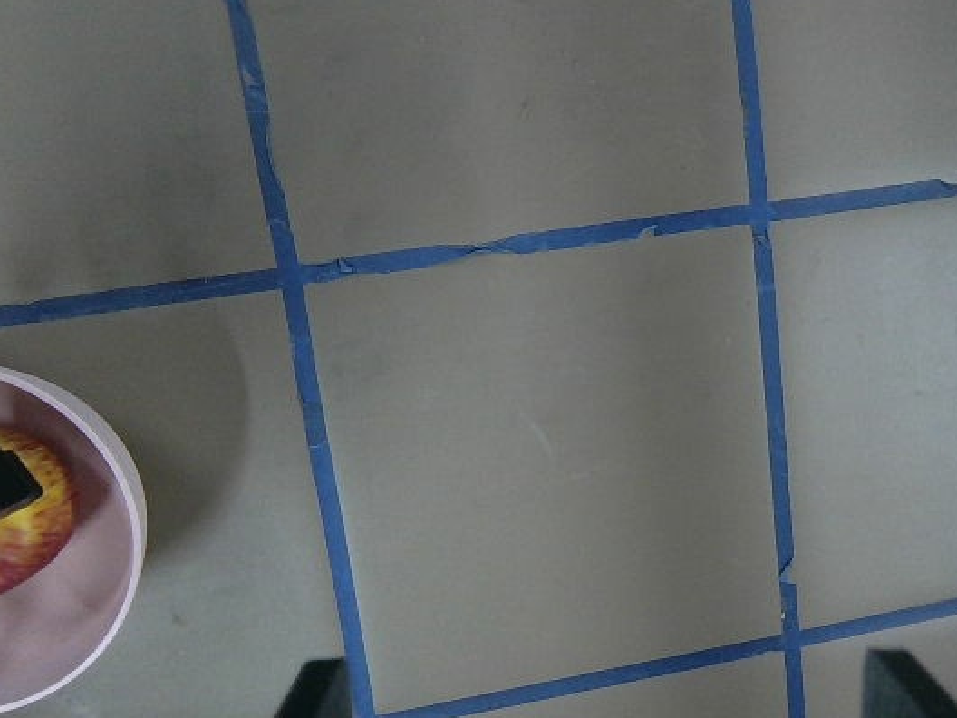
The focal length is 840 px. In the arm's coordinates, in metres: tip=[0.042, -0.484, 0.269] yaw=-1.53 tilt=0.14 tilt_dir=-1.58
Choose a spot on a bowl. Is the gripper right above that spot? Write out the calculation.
Bowl: pixel (33, 637)
Spot straight below the gripper: (491, 433)
Offset right in the picture ≈ -0.220 m
Offset up in the picture ≈ -0.086 m
Picture right, in the arm's axes = (cos(yaw), sin(yaw)) = (cos(-1.53), sin(-1.53)) = (0.041, -0.999)
Picture up, in the arm's axes = (-sin(yaw), cos(yaw)) = (0.999, 0.041)
Move = offset right * picture right + offset up * picture up = -0.220 * (0.041, -0.999) + (-0.086) * (0.999, 0.041) = (-0.095, 0.216) m
New position = tip + move = (0.042, -0.484) + (-0.095, 0.216) = (-0.053, -0.268) m
Length of the move = sqrt((-0.095)^2 + 0.216^2) = 0.236 m
Lined up (within 0.02 m)? 0.236 >= 0.02, so no
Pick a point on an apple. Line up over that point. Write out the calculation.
Apple: pixel (24, 541)
Spot straight below the gripper: (491, 433)
Offset right in the picture ≈ -0.200 m
Offset up in the picture ≈ -0.028 m
Picture right, in the arm's axes = (cos(yaw), sin(yaw)) = (cos(-1.53), sin(-1.53)) = (0.041, -0.999)
Picture up, in the arm's axes = (-sin(yaw), cos(yaw)) = (0.999, 0.041)
Move = offset right * picture right + offset up * picture up = -0.200 * (0.041, -0.999) + (-0.028) * (0.999, 0.041) = (-0.036, 0.199) m
New position = tip + move = (0.042, -0.484) + (-0.036, 0.199) = (0.006, -0.285) m
Length of the move = sqrt((-0.036)^2 + 0.199^2) = 0.202 m
Lined up already (within 0.02 m)? 0.202 >= 0.02, so no
